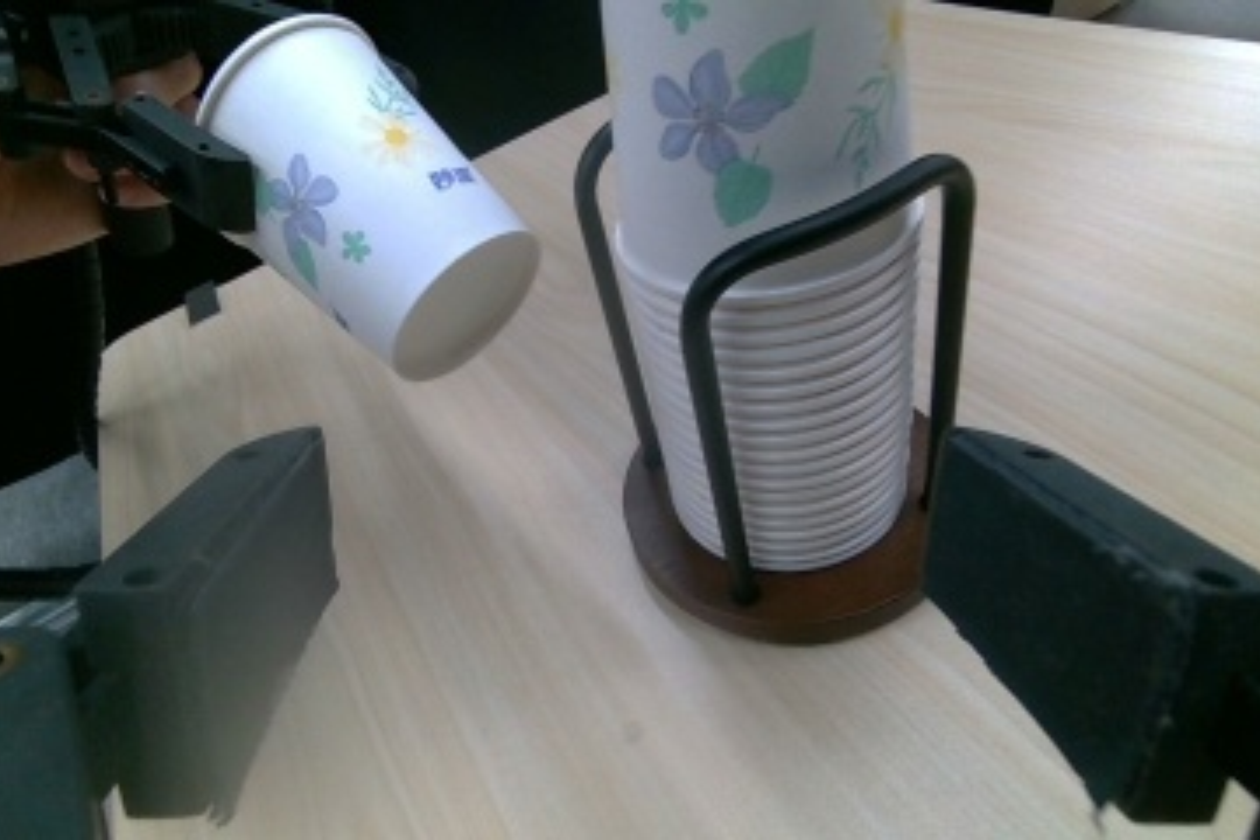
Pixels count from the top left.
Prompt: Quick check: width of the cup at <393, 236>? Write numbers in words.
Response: fifty-seven millimetres

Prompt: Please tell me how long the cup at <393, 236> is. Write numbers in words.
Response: ninety-eight millimetres

